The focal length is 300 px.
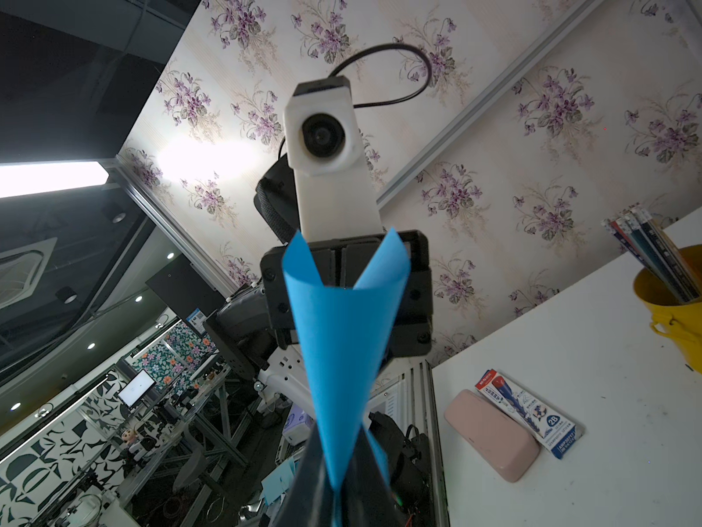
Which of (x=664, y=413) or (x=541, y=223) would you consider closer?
(x=664, y=413)

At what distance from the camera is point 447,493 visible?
0.49 m

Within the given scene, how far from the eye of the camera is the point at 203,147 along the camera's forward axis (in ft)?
2.31

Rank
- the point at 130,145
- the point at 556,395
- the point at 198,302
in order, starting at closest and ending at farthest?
1. the point at 556,395
2. the point at 130,145
3. the point at 198,302

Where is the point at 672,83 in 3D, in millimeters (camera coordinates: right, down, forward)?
(558, -293, 554)

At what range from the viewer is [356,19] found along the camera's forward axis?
0.58 metres

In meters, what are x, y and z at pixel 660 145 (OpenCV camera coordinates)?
(0.568, -0.204, 0.586)

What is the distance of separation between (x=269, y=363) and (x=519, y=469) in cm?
38.5

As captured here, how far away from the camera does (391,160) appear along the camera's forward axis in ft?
2.15

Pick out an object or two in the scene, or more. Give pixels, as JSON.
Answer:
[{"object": "paper", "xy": [339, 346]}]

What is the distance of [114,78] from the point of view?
217.9 cm

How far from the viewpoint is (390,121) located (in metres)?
0.63

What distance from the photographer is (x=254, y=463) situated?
72mm

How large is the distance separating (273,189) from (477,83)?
0.53 m

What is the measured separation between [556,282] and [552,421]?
346 millimetres

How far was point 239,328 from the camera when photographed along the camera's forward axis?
44.0 cm

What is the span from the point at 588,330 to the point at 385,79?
57.1cm

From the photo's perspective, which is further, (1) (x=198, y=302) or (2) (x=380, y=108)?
(1) (x=198, y=302)
